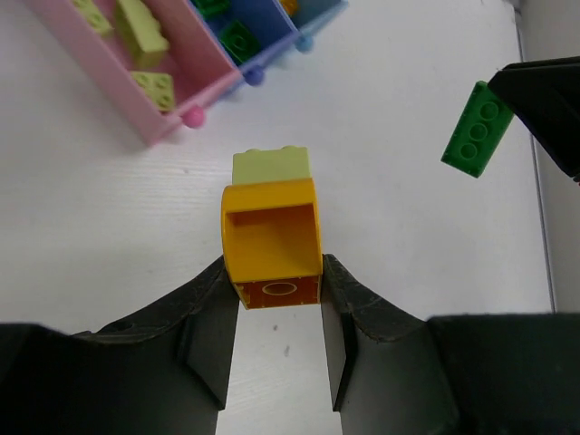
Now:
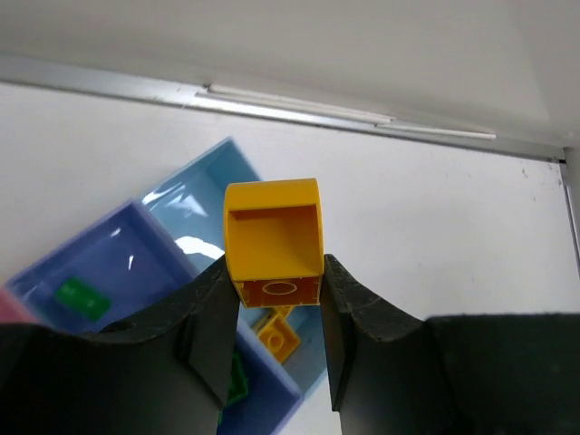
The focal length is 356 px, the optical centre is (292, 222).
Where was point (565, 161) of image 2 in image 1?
[520, 12]
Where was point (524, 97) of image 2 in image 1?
out of view
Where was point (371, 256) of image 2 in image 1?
[349, 17]
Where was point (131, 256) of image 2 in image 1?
out of view
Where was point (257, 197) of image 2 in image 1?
moved
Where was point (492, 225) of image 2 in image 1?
[451, 32]
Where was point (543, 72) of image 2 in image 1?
out of view
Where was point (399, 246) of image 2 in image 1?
[372, 19]
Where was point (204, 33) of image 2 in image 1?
out of view
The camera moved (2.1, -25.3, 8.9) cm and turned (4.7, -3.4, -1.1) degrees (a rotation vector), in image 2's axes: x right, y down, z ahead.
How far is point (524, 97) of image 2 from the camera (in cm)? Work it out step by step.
Same point in image 1: out of view, so can't triangulate
Depth ≈ 41.3 cm
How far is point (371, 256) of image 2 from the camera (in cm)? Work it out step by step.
Same point in image 1: (349, 17)
Lens distortion: small
Without the rotation = (349, 17) rotated by (-4.7, 3.4, 1.1) degrees = (372, 53)
Parallax in y = 53 - 256 = -203 px
Pixels from centre = 53 - 222 = -169 px
Depth = (focal length × move down - pixels from centre × move ahead) / parallax = (356 × (-25.3) - (-169) × 8.9) / (-203) = (-9006.8 - (-1504.1)) / (-203) = -7502.7 / (-203) = 37.0 cm
